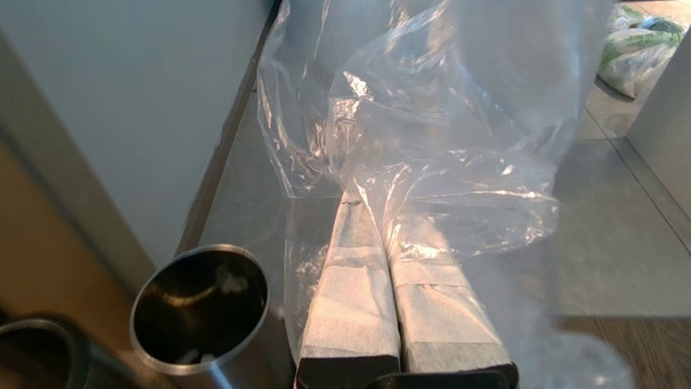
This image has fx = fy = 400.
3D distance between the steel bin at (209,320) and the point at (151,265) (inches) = 5.7
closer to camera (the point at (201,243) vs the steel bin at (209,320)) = steel bin at (209,320)
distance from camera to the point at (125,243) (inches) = 24.8
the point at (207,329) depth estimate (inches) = 27.5
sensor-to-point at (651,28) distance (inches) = 60.0
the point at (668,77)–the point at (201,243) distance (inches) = 51.8
